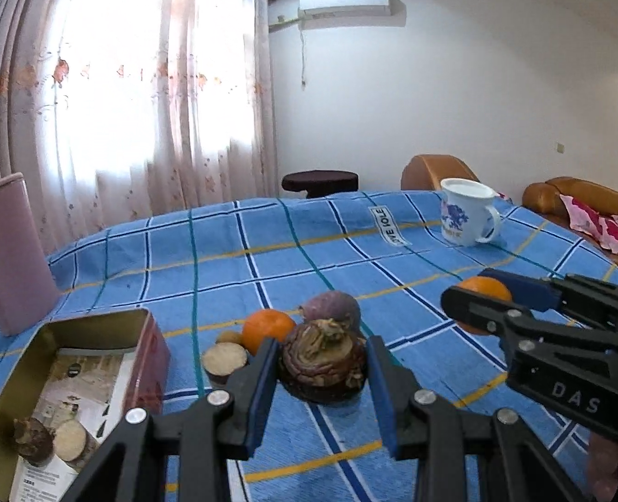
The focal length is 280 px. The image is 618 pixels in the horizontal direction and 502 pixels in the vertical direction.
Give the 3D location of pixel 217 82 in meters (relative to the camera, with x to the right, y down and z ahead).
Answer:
(-0.627, -1.155, 1.597)

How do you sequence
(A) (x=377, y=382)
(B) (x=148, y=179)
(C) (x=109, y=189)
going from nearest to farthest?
(A) (x=377, y=382) < (C) (x=109, y=189) < (B) (x=148, y=179)

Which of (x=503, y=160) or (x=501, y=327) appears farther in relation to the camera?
(x=503, y=160)

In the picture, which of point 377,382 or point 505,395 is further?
point 505,395

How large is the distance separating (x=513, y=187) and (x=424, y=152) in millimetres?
987

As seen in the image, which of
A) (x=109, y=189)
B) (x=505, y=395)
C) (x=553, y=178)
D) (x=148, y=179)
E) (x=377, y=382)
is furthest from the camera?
(x=553, y=178)

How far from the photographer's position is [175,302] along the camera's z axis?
0.995ft

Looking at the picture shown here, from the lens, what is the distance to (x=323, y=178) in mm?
2152

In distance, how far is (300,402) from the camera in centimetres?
18.0

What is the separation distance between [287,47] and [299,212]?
2.55 meters

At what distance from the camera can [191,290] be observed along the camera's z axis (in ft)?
1.08

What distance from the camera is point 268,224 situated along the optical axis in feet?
1.43

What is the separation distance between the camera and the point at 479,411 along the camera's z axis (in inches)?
5.92

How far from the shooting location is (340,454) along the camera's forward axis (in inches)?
5.47

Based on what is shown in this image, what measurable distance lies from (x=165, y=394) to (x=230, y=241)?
26.8 cm

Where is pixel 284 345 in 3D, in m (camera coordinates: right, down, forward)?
(-0.010, 0.039, 0.111)

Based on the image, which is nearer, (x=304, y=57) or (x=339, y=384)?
(x=339, y=384)

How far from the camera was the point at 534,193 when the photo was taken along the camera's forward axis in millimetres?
1900

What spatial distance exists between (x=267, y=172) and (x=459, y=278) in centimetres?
229.1

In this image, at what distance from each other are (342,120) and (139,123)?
178.3 cm

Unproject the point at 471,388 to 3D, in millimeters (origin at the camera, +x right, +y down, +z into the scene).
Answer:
(124, 104, 170)

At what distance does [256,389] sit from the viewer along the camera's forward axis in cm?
8.1

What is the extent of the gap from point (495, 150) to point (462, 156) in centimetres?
37.1
